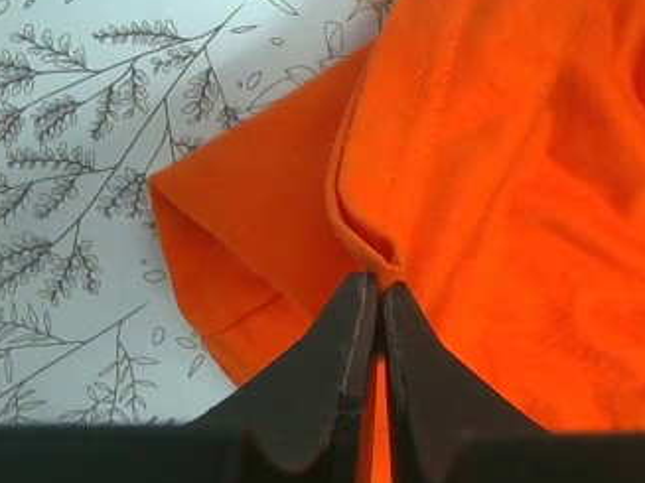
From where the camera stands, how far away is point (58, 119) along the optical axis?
24.4cm

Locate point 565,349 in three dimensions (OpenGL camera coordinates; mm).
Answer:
(85, -38, -266)

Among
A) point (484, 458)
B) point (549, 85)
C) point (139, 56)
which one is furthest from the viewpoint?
point (139, 56)

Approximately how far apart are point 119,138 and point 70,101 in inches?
0.72

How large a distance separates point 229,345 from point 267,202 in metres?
0.054

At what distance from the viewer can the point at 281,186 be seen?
229mm

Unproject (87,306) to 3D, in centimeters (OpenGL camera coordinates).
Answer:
(-7.6, -2.1, -26.0)

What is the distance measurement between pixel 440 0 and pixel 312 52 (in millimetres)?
56

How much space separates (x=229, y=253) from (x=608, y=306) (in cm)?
13.2

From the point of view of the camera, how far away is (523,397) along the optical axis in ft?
0.873

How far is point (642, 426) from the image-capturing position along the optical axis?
0.267 metres

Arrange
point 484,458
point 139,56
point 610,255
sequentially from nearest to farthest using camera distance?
point 484,458 → point 139,56 → point 610,255

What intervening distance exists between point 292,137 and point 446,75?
54 millimetres

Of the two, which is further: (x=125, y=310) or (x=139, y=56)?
(x=125, y=310)

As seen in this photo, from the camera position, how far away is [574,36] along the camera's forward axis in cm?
22.9

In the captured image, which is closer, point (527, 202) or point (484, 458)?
point (484, 458)

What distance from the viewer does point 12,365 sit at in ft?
0.864

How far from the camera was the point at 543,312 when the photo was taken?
26.4 centimetres

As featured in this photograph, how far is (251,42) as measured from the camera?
0.790 ft

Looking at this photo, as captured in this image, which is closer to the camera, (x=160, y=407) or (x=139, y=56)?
(x=139, y=56)

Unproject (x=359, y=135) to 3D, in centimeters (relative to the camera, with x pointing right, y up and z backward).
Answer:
(0.9, 2.6, -18.4)

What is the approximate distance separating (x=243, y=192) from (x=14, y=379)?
0.104m

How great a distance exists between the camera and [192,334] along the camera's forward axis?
10.41 inches
